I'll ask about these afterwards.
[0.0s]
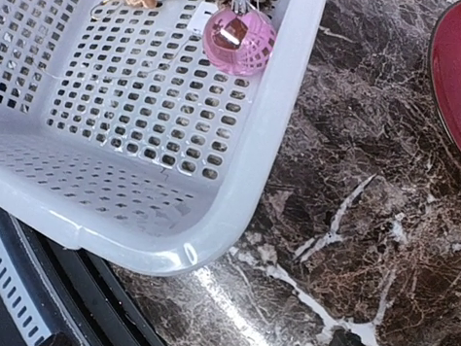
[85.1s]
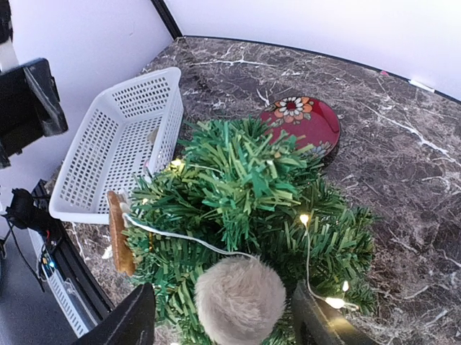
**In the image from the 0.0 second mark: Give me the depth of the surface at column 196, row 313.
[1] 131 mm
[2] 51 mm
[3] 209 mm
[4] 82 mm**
3

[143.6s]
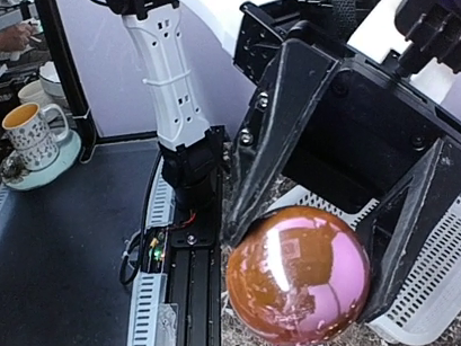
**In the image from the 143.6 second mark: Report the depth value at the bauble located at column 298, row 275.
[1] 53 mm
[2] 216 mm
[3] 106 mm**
3

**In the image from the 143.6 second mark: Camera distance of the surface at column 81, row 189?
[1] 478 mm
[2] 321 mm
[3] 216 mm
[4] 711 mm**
4

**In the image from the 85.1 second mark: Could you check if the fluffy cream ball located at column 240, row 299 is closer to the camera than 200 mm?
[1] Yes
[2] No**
1

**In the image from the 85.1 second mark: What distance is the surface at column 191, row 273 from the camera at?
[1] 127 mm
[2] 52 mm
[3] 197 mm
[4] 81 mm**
1

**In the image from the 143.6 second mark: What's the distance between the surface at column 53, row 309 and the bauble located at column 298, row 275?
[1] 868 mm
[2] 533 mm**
2

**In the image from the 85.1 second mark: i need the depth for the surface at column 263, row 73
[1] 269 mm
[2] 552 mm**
2

